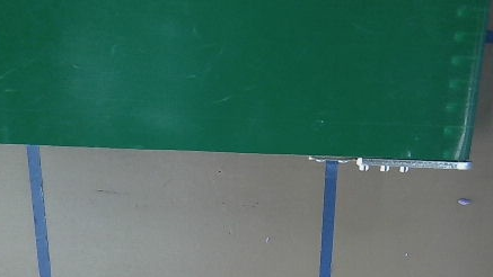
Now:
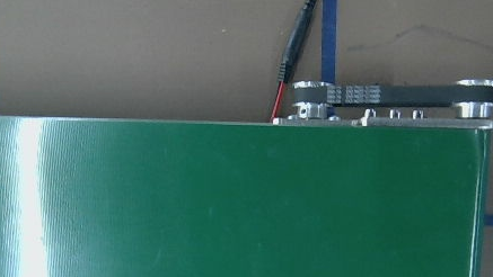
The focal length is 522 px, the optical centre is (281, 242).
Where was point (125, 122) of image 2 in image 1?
out of view
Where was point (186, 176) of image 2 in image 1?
out of view
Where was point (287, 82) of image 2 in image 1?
out of view
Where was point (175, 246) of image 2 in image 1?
[200, 32]
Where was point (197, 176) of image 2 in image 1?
out of view
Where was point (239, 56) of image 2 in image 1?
out of view
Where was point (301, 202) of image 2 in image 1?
out of view
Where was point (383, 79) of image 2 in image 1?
out of view
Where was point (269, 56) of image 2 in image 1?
out of view
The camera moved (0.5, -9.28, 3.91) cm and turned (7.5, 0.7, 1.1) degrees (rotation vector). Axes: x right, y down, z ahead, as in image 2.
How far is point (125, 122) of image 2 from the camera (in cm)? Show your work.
In image 1: out of view, so can't triangulate
Depth by eye ≈ 30.3 cm
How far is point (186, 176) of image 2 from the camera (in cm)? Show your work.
In image 1: out of view, so can't triangulate
Depth by eye ≈ 30.9 cm
